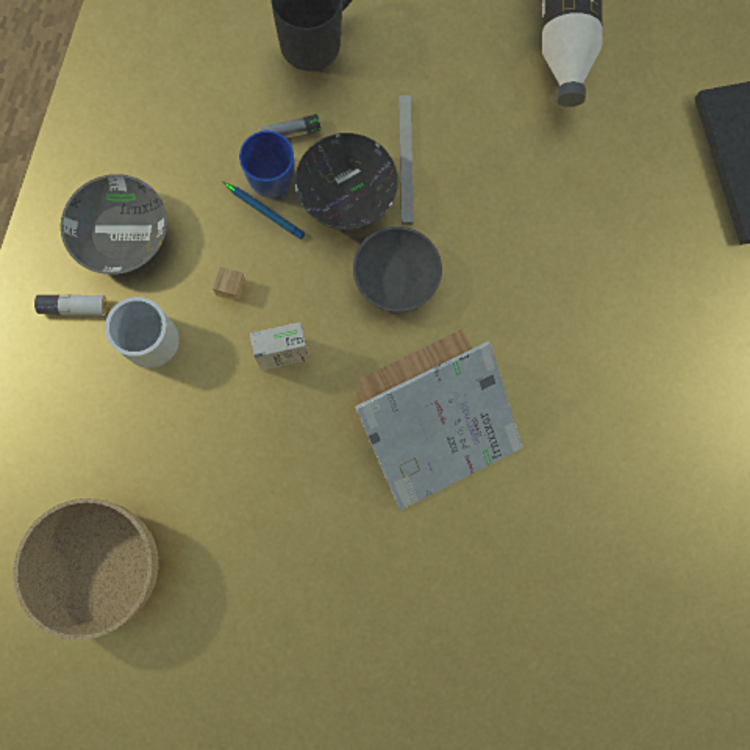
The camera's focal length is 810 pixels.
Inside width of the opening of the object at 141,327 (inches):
2
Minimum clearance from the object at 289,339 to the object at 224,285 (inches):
2
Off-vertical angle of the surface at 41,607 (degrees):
6
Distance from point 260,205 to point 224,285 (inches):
4
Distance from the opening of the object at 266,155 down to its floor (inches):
2
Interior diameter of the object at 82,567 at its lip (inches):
5
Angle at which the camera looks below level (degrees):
79
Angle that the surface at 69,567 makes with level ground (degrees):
0
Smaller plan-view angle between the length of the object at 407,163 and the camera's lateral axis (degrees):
89
